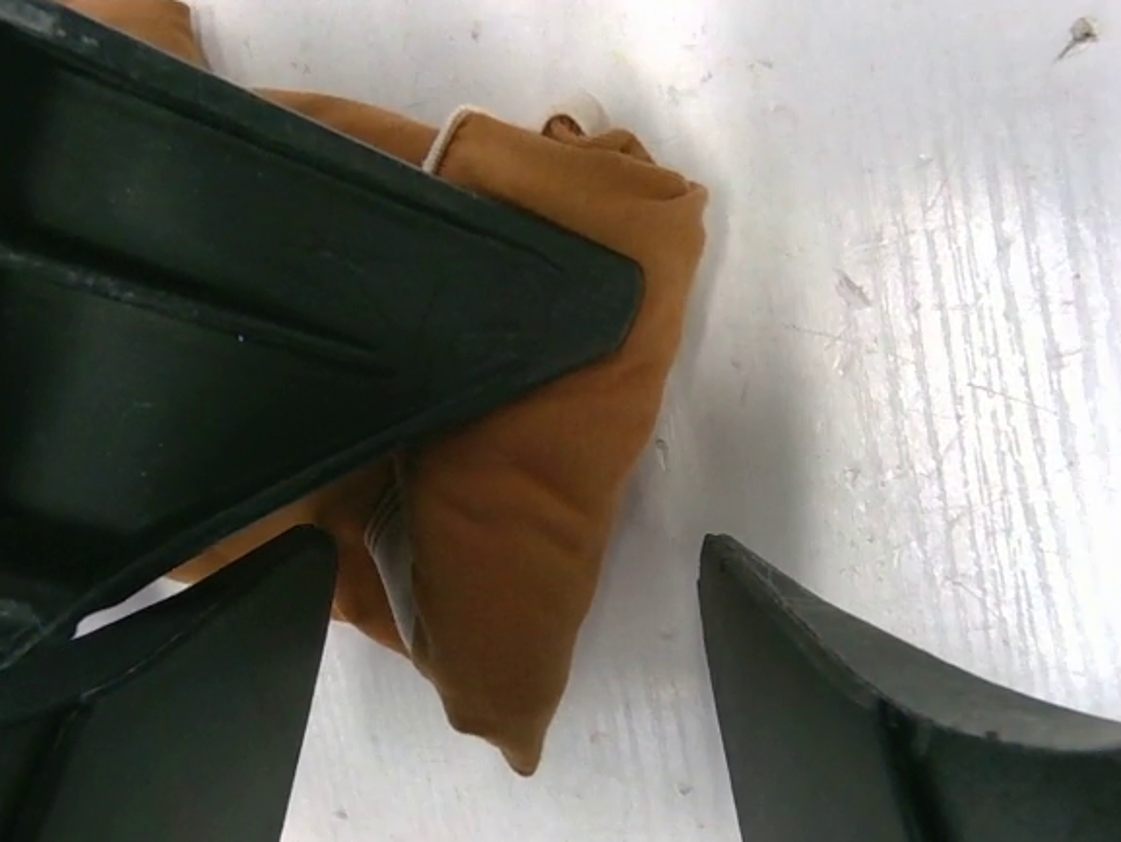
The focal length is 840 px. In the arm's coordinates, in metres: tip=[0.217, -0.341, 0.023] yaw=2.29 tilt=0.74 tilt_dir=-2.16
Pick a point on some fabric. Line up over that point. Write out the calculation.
Fabric: pixel (501, 491)
Spot straight below the gripper: (511, 550)
Gap right in the picture: about 0.005 m
Gap up in the picture: about 0.017 m
Picture right, in the arm's axes = (cos(yaw), sin(yaw)) = (cos(2.29), sin(2.29)) = (-0.659, 0.752)
Picture up, in the arm's axes = (-sin(yaw), cos(yaw)) = (-0.752, -0.659)
Move = gap right * picture right + gap up * picture up = 0.005 * (-0.659, 0.752) + 0.017 * (-0.752, -0.659) = (-0.016, -0.007) m
Goal = tip + move = (0.217, -0.341) + (-0.016, -0.007) = (0.201, -0.348) m
Length of the move = sqrt((-0.016)^2 + (-0.007)^2) = 0.017 m
Lined up to begin with (within 0.02 m)? 0.017 < 0.02, so yes
